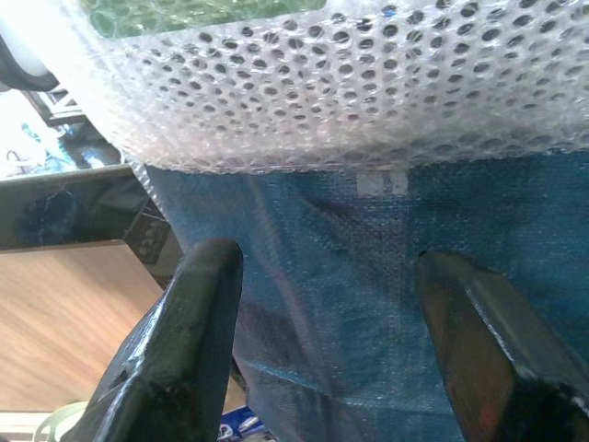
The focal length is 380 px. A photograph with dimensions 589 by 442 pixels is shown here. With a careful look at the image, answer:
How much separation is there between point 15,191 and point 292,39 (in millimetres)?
401

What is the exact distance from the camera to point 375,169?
0.553 feet

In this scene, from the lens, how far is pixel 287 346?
0.29 m

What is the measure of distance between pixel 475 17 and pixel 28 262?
0.57 metres

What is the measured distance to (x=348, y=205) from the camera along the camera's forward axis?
19.2 centimetres

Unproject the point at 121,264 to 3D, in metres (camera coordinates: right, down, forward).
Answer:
(-0.218, 0.058, 0.457)

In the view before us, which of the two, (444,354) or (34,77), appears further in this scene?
(34,77)

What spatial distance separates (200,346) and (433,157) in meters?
0.13

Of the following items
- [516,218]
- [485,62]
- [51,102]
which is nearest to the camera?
[485,62]

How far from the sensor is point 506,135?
0.470 ft

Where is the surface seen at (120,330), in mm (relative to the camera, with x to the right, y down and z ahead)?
(-289, 183, 599)

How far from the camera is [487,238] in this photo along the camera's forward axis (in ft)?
0.63

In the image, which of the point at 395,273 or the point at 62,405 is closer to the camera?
the point at 395,273

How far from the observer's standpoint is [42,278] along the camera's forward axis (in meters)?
0.51

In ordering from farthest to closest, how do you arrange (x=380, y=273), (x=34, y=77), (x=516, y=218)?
1. (x=34, y=77)
2. (x=380, y=273)
3. (x=516, y=218)

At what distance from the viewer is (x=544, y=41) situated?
0.12 metres

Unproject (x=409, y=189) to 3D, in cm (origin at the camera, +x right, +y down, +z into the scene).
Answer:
(5.2, -1.3, 17.5)

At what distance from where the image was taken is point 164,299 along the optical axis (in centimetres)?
6.8

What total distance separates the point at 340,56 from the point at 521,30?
0.06 metres

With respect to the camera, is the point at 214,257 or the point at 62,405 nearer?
the point at 214,257

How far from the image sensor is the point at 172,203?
23.7cm

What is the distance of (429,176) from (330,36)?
0.08 m
